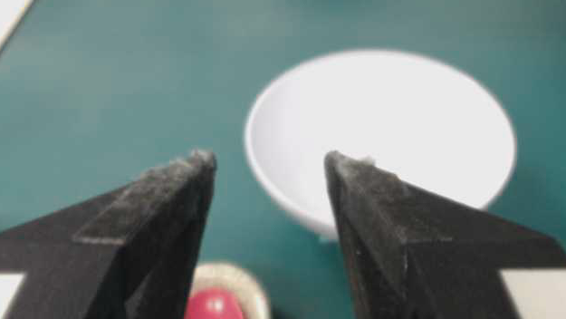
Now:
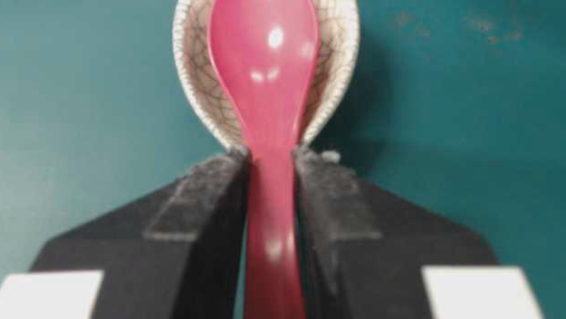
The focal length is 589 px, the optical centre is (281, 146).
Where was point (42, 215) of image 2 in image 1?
out of view
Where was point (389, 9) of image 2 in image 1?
[300, 303]
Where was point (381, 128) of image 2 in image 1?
out of view
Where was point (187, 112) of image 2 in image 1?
out of view
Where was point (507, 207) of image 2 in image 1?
out of view
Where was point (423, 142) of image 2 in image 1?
out of view
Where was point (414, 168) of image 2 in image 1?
out of view
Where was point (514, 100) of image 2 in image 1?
out of view
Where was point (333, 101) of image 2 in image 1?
out of view
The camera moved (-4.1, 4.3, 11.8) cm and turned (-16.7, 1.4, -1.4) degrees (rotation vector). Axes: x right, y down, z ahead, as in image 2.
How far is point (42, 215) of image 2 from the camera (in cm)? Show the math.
Match in image 1: out of view, so can't triangulate
Depth ≈ 19.2 cm
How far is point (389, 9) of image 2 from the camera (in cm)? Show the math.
Match in image 1: (300, 303)
Lens distortion: small
Without the rotation = (300, 303) rotated by (16.7, -1.4, 1.4) degrees = (283, 128)
Disparity in y = 128 − 9 = 119 px
Pixels from centre = 128 − 146 = -18 px
Depth = (focal length × move down − pixels from centre × move ahead) / disparity = (589 × 4.3 − (-18) × 11.8) / 119 = (2532.7 − (-212.4)) / 119 = 2745.1 / 119 = 23.1 cm
